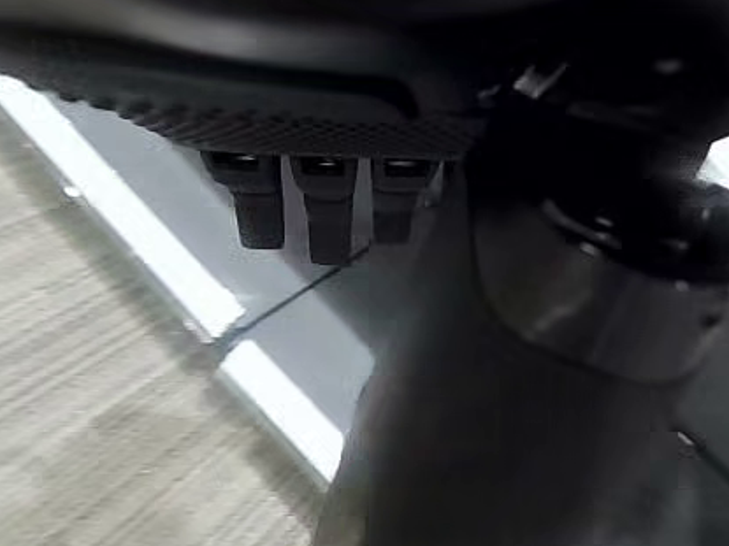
**Please report the distance between the lens and the spot at <550, 536>.**
0.065 meters.

**Length of the straight line joining the spot at <201, 473> and the spot at <246, 236>?**
0.481 meters.

**The spot at <246, 236> is how far from the camera?**
0.153 meters.

**Compute the depth of the spot at <201, 473> in camera coordinates.**
0.561 meters.

